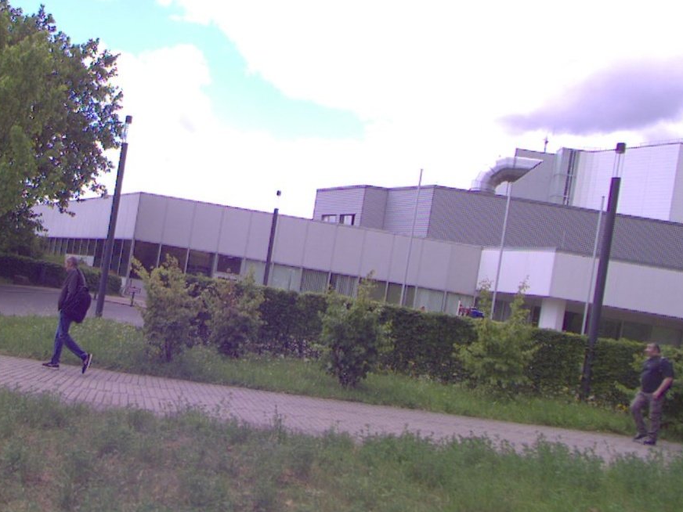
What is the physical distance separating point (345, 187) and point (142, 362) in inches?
1717

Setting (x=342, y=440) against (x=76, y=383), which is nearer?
(x=342, y=440)

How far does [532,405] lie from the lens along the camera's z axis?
15.3m

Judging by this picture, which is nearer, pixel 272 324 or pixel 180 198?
pixel 272 324

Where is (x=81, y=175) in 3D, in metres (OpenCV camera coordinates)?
(-13.22, -3.98, 38.05)

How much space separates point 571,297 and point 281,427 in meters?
35.8

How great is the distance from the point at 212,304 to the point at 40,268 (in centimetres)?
2401

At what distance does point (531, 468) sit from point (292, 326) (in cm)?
1048

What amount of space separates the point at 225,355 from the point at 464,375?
18.8 ft

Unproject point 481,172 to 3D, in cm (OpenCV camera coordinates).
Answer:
(881, -519, 5338)

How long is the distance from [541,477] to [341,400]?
5.75 metres

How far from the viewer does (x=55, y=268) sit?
37.3 meters

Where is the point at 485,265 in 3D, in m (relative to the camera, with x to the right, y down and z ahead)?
(7.84, 0.59, 45.78)

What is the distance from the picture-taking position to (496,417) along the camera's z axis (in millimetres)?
14135

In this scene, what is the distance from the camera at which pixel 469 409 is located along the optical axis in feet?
45.9

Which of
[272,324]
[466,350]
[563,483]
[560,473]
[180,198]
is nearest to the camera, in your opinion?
[563,483]

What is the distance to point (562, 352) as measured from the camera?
1881cm

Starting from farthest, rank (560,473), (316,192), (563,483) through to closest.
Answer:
(316,192) → (560,473) → (563,483)

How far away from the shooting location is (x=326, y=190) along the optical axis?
2277 inches

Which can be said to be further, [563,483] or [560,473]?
[560,473]

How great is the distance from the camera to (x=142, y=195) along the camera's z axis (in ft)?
144

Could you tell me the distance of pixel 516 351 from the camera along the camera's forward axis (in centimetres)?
1554

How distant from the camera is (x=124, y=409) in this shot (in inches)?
328
